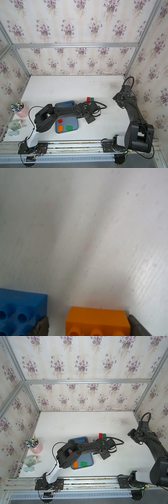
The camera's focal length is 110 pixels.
Prompt: wrist camera vertical offset from the gripper axis to the blue brick at column 10, row 315
Answer in a sentence.
Response: Aligning the fingers with the blue brick at column 10, row 315, as seen in the wrist camera, takes a vertical move of 16 mm up.

Prompt: I need the distance from the fingertips to the orange brick at column 97, row 323. Answer in a sentence.
Response: From the fingertips, the distance to the orange brick at column 97, row 323 comes to 19 mm.

Prompt: How far laterally do the gripper fingers have to travel to be aligned with the blue brick at column 10, row 315? Answer in a sentence.
Response: The left-right offset of the blue brick at column 10, row 315 with respect to the end effector is 59 mm left.

